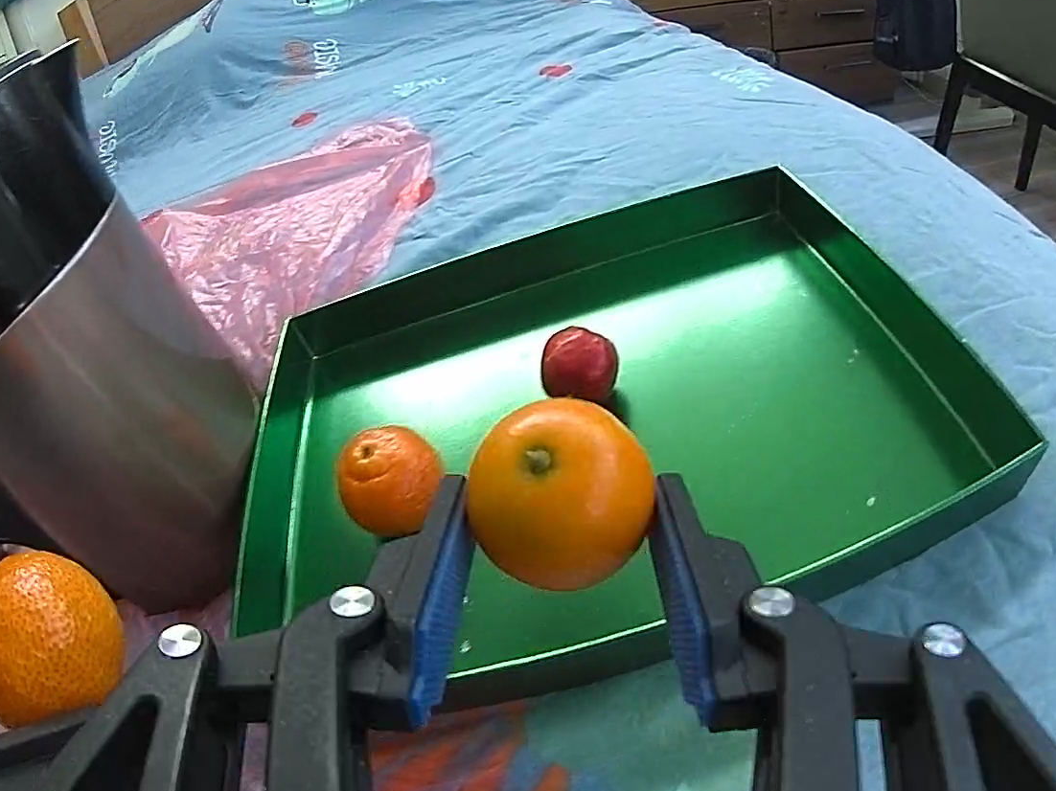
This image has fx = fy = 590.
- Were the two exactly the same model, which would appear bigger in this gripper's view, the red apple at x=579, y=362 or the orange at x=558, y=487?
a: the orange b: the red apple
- a
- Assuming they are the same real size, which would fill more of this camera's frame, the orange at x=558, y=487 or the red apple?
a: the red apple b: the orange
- b
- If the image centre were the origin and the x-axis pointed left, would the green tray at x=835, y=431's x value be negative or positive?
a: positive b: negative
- b
